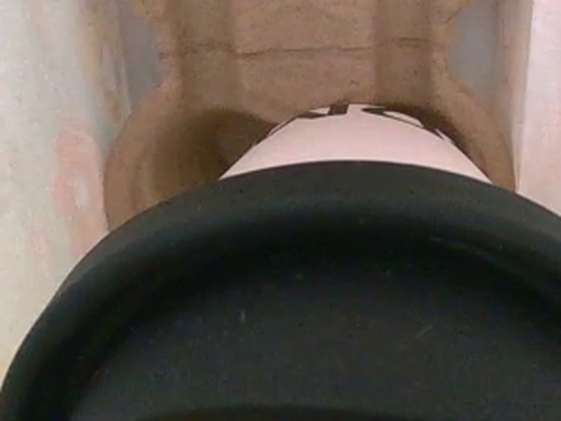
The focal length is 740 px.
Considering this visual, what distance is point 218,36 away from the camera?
0.180 m

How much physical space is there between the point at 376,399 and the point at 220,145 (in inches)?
5.24

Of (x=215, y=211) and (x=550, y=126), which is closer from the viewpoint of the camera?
(x=215, y=211)

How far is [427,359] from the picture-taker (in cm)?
6.5

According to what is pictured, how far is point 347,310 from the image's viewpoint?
2.72 inches

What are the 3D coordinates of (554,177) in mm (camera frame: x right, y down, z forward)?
(67, -8, 176)

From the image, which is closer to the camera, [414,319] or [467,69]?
[414,319]

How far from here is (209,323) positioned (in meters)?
0.071

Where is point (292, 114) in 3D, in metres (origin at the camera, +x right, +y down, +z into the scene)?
(0.003, -0.023, 0.181)

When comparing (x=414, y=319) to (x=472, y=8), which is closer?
(x=414, y=319)

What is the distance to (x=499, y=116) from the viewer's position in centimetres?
18.2

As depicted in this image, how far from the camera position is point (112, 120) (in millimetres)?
194

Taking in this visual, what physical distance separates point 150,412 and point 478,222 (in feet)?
0.116

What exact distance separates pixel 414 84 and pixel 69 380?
121mm

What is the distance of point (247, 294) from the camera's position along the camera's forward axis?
0.239 feet

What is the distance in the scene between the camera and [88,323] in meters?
0.079

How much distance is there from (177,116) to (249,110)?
0.018 metres

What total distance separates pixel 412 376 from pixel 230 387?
1.6 cm

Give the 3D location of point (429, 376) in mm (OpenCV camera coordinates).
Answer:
(13, 15, 63)

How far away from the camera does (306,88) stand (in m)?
0.180
